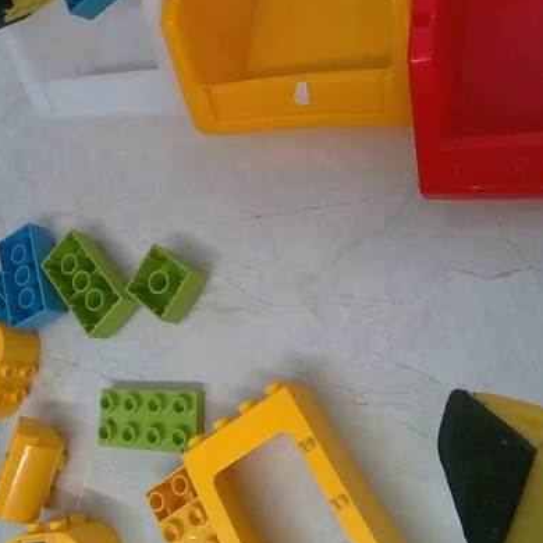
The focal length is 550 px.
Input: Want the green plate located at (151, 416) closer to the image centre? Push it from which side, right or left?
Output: left
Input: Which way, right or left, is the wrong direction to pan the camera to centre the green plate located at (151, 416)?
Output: right
